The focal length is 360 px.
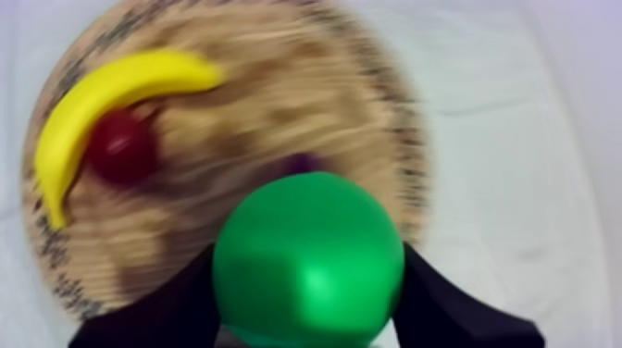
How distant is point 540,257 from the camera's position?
317mm

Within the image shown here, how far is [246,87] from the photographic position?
245 millimetres

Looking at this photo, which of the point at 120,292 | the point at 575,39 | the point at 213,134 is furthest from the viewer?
the point at 575,39

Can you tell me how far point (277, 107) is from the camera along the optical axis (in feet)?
0.822

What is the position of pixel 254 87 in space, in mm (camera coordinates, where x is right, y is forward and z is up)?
(-48, 247, 62)

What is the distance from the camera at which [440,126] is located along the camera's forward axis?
29.4 centimetres

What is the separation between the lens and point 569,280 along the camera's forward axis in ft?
1.087

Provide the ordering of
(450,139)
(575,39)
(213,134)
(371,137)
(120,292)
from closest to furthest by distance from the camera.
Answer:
(120,292)
(213,134)
(371,137)
(450,139)
(575,39)

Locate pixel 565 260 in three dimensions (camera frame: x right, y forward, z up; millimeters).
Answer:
(275, 332, -96)

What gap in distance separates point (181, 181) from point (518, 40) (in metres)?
0.381

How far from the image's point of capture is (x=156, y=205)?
0.703 feet

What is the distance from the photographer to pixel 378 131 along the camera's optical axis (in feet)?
0.880

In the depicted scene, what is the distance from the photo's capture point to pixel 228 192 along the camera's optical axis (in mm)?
231

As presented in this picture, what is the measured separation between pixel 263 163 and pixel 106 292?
0.137 metres

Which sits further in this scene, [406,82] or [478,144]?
[478,144]

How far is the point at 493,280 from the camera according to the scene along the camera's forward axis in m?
0.293

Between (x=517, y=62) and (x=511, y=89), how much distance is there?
4.2 cm

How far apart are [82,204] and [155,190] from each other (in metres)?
0.051

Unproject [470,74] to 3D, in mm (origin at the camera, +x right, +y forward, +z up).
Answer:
(143, 316, 97)

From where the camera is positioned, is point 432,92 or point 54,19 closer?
point 54,19

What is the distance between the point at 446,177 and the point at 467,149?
38 mm

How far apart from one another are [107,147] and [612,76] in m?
0.475

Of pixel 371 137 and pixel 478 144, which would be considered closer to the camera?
pixel 371 137
